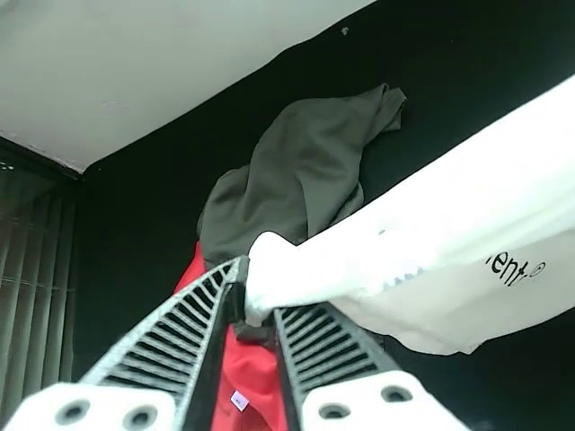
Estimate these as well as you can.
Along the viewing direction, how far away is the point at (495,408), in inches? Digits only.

12.7

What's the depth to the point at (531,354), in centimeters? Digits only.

32.5

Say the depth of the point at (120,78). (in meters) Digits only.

0.594

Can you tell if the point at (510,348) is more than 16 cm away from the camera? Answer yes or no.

Yes.

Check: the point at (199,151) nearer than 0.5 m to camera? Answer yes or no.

No.

